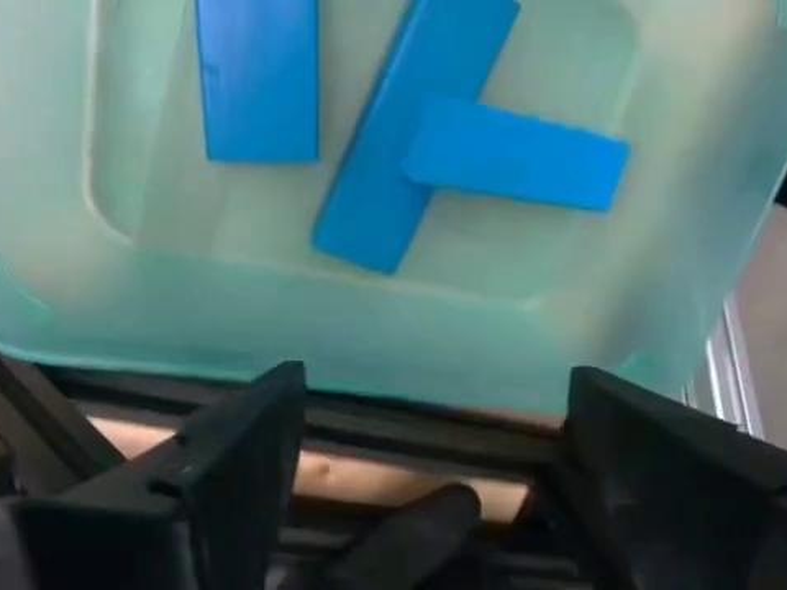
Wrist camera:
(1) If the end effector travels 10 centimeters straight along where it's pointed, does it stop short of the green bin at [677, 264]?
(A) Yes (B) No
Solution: B
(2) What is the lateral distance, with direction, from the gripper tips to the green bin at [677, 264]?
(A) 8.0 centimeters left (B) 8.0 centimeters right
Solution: B
